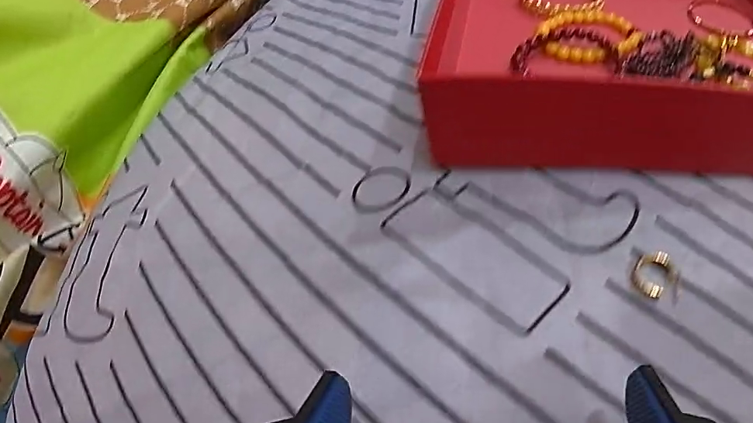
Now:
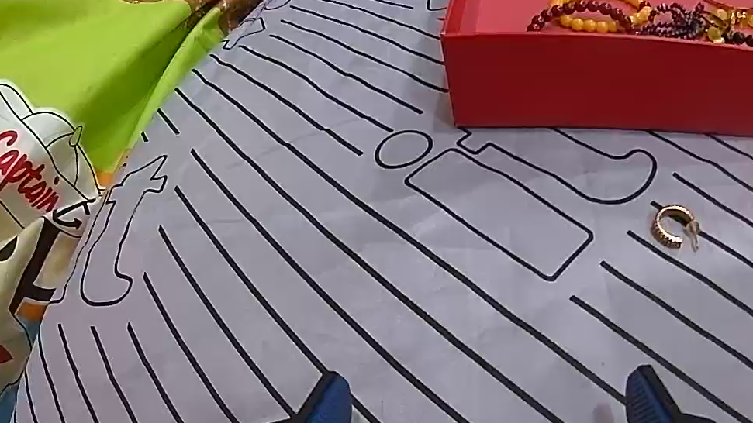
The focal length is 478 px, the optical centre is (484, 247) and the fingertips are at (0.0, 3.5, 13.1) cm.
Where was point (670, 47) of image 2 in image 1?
[656, 91]
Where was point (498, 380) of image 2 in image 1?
out of view
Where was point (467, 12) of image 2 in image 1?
[449, 40]
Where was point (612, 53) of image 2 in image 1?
[595, 98]
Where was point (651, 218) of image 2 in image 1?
[631, 266]
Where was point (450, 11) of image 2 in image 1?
[432, 38]
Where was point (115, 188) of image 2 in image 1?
[97, 219]
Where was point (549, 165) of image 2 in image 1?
[528, 208]
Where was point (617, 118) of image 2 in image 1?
[601, 158]
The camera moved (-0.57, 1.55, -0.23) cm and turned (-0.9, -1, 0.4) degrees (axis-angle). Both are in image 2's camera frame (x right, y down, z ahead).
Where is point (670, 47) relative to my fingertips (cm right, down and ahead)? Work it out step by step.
In image 1: (656, 91)
Lens distortion: too large to triangulate
Depth ~ 16.4 cm
Right of the camera ~ 7.2 cm
Down from the camera ~ -7.8 cm
From the fingertips = (right, down, depth) - fingertips = (7.2, -7.8, 16.4) - (0.0, 3.5, 13.1) = (7.2, -11.3, 3.3) cm
Between the fingers? no
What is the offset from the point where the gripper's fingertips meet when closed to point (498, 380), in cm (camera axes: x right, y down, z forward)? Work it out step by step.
In image 1: out of view, so can't triangulate
Depth ~ 14.7 cm
Right of the camera = (x - centre x) * depth / focal length = (498 - 484) * 14.7 / 478 = 0.4 cm
Down from the camera = (y - centre y) * depth / focal length = (380 - 247) * 14.7 / 478 = 4.1 cm
From the fingertips = (right, down, depth) - fingertips = (0.4, 4.1, 14.7) - (0.0, 3.5, 13.1) = (0.4, 0.6, 1.6) cm
Between the fingers? maybe
